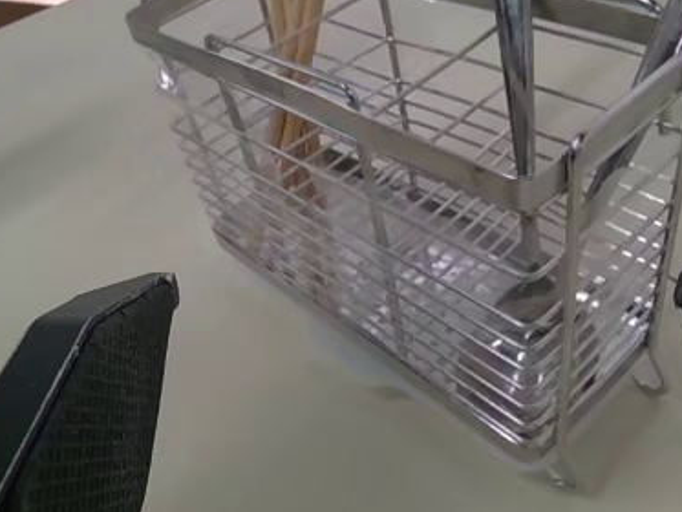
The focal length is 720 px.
Let me know the depth of pixel x=128, y=436.
Answer: Approximately 8.1cm.
How far is pixel x=85, y=352 from where the picture was taken?
Answer: Approximately 7.1cm.
Determine the distance from pixel x=575, y=194 to pixel x=128, y=436.
Answer: Approximately 13.4cm.
How much farther off is pixel x=211, y=233 than pixel x=24, y=361?
Answer: Approximately 33.1cm.
How far off is pixel x=615, y=143 from whoever took this picture?
Answer: Approximately 18.5cm.
